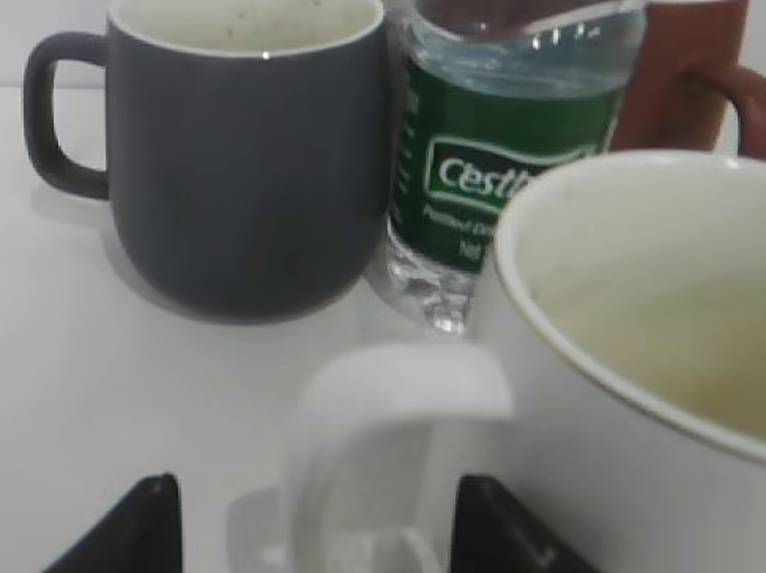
Operator: To get the green label at pixel 475,148 sliding away from the dark grey mug at pixel 243,183, which side of it do I hit, right or left, camera view?
Robot: Left
Operator: Cutting away the image from the bottom up, is the cup at pixel 687,73 gone before the dark grey mug at pixel 243,183?
Robot: No
Operator: If the gripper sweeps from the far right of the camera view to the far left, does it pass the green label at pixel 475,148 after or before passing its current position?
Robot: Before
Operator: If a plate must go to the right of both the cup at pixel 687,73 and the dark grey mug at pixel 243,183 in the image, which one must it go beside, the cup at pixel 687,73 or the dark grey mug at pixel 243,183?
Robot: The cup
